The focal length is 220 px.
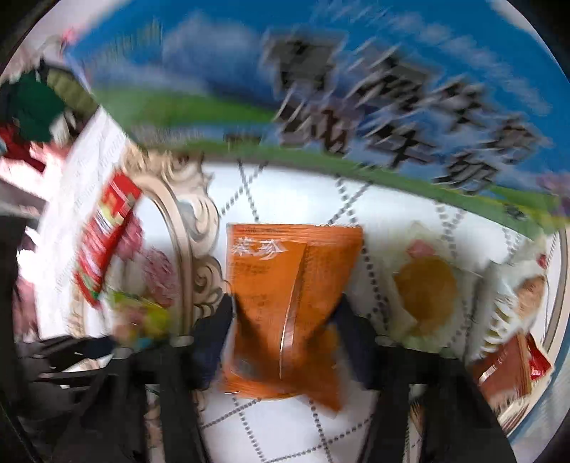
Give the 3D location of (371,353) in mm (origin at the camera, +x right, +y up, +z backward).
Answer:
(31, -42, -69)

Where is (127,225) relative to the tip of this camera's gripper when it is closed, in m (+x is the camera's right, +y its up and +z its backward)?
(-0.130, 0.047, -0.014)

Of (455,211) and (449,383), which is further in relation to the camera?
(455,211)

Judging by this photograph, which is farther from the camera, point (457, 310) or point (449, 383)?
point (457, 310)

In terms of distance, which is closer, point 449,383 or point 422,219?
point 449,383

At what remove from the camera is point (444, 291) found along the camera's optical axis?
9.3cm

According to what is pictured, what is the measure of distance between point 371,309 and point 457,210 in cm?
8.1

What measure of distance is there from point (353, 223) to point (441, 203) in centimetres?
5.9

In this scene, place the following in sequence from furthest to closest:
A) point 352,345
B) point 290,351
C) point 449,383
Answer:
1. point 290,351
2. point 352,345
3. point 449,383

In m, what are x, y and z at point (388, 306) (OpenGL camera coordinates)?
(0.052, -0.035, -0.101)

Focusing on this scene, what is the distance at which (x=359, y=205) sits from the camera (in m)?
0.114

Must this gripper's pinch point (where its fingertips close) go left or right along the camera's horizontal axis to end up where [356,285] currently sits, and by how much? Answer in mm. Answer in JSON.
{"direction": "right", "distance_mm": 34}

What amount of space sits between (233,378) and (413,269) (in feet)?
0.398

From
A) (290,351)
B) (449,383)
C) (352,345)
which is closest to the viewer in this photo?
(449,383)

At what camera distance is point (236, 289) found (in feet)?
0.364

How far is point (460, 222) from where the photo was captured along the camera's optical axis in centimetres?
10.1

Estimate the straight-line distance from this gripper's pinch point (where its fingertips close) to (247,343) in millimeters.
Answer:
37

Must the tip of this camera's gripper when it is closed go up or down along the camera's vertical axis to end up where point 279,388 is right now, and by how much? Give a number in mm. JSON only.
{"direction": "down", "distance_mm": 52}

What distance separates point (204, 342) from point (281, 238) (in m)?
0.059

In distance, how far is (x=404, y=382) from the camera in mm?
51

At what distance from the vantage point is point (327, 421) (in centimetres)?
9.7

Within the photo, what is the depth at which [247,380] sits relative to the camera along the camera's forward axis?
109 millimetres

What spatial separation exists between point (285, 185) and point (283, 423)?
0.147m

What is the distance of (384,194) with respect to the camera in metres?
0.113

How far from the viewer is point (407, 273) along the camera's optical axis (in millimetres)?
100

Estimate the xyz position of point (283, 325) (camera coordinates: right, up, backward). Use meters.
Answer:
(-0.002, -0.044, -0.104)
